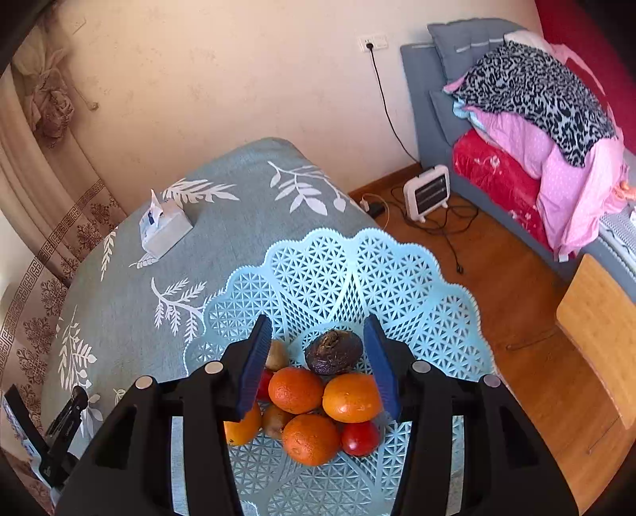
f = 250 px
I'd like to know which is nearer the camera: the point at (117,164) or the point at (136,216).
the point at (136,216)
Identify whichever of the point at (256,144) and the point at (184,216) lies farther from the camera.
the point at (256,144)
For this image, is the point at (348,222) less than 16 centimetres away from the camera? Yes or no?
no
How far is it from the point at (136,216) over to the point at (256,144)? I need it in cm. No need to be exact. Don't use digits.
thirty-five centimetres
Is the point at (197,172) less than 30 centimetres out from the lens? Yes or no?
no
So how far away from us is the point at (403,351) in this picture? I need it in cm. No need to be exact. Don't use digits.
eight centimetres
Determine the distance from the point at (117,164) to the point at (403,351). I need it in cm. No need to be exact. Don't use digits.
one hundred thirty-four centimetres
